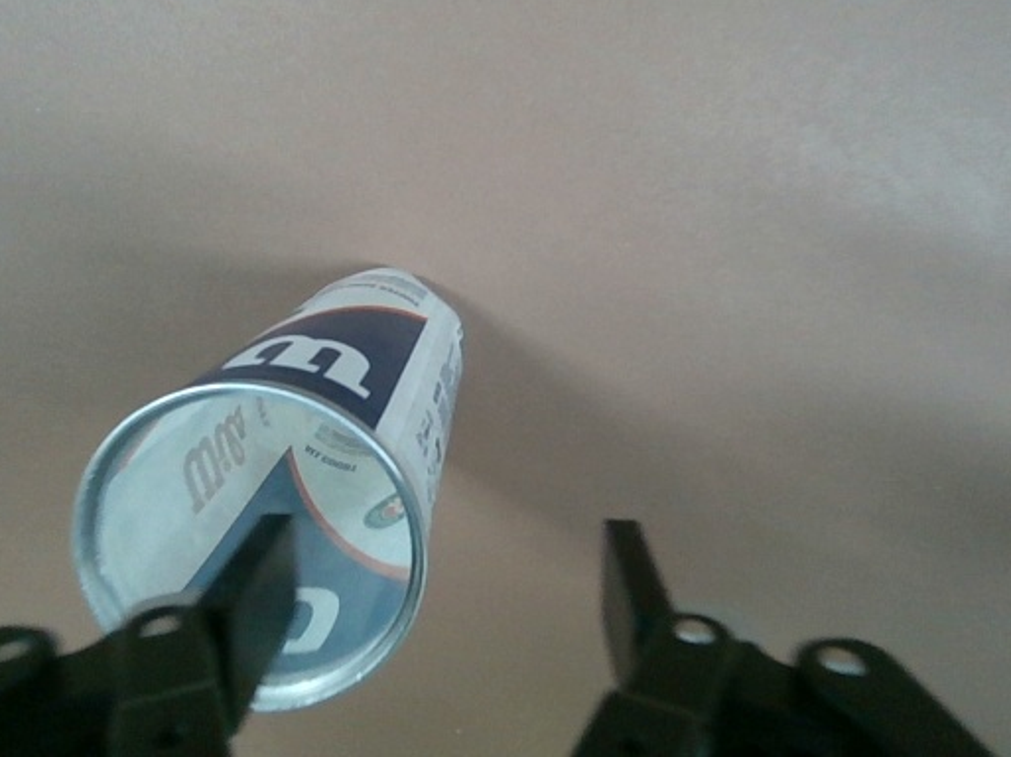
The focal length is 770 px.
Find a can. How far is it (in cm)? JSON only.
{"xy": [207, 446], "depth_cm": 22.6}
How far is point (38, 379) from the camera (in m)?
0.37
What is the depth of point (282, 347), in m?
0.20
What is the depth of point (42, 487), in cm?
37.8
